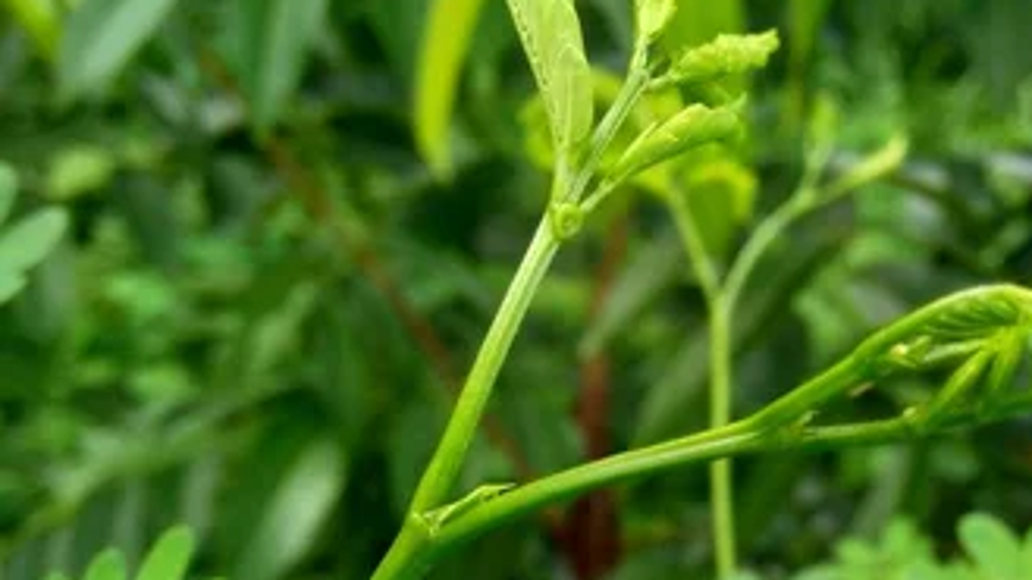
> Work out how far the plant stem near [484, 374] is from the curled young leaf near [541, 7]. Round it. Tell me briefly.
Estimated: 3 centimeters.
> Find the distance between the plant stem near [484, 374] and the camera. Round it. Tell me briefly.
The camera is 23 centimeters from the plant stem near [484, 374].
> From where this photo was taken, how far away is the curled young leaf near [541, 7]? Round it. Tell me briefly.
I'd estimate 24 centimeters.
